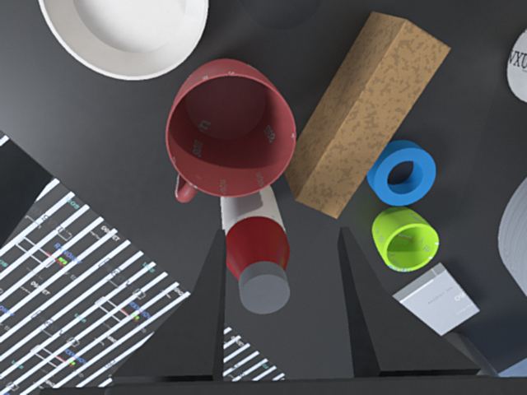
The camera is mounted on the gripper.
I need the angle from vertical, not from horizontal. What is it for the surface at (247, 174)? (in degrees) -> 3
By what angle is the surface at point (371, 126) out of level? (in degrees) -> 0
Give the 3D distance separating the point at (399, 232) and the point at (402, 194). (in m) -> 0.05
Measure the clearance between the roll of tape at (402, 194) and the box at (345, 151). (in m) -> 0.03
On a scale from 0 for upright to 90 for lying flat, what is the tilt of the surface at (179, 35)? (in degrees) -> 39
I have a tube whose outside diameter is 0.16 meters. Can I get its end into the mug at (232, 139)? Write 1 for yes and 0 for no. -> 0
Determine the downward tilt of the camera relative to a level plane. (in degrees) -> 62
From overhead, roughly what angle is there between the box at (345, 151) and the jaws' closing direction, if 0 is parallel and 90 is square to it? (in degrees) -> 61
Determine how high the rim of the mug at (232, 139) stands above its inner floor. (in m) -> 0.09
